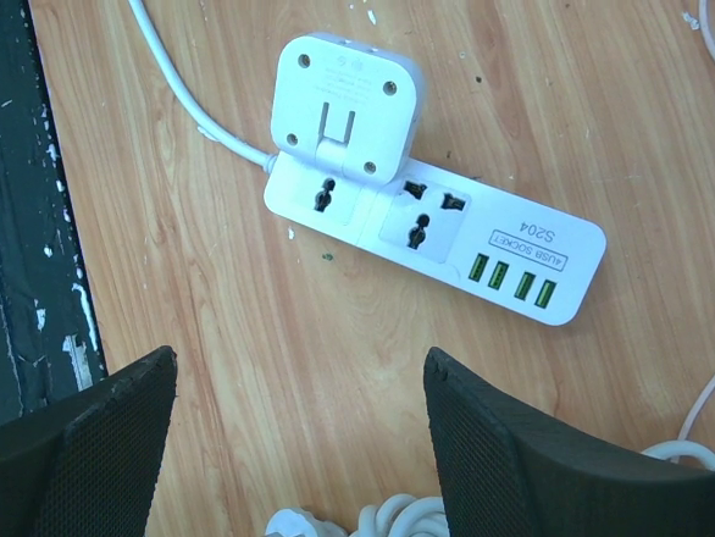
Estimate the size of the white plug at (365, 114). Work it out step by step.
Physical size ≈ 6.6 cm
Edges: (276, 88), (415, 129)
Size in pixels = √((415 - 276)² + (129 - 88)²) = 145 px
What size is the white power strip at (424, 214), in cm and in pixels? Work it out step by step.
Physical size ≈ 15.6 cm
Edges: (279, 155), (590, 282)
Size in pixels = √((590 - 279)² + (282 - 155)²) = 336 px
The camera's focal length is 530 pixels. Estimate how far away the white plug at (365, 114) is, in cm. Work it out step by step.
Distance from the camera = focal length · physical size / size in pixels = 530 · 6.6 / 145 = 24.1 cm
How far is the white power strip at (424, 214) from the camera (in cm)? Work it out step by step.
Distance from the camera = focal length · physical size / size in pixels = 530 · 15.6 / 336 = 24.6 cm
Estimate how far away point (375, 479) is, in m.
0.283
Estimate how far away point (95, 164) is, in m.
0.329
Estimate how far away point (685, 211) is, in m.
0.245
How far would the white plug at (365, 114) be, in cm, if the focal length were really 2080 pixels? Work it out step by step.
Distance from the camera = focal length · physical size / size in pixels = 2080 · 6.6 / 145 = 94.7 cm
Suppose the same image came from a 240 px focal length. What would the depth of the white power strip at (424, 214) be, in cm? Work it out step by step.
Distance from the camera = focal length · physical size / size in pixels = 240 · 15.6 / 336 = 11.1 cm
